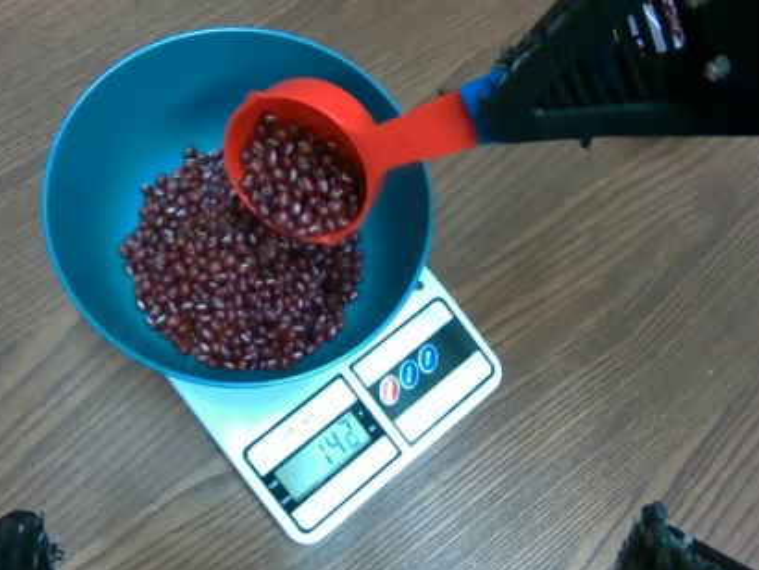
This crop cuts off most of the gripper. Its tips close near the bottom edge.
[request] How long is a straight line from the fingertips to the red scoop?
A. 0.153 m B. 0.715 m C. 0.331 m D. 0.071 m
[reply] A
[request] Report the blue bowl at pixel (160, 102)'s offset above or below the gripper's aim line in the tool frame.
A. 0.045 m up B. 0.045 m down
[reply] A
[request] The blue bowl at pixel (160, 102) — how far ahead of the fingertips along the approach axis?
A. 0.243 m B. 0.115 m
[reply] A
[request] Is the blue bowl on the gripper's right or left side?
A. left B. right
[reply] A
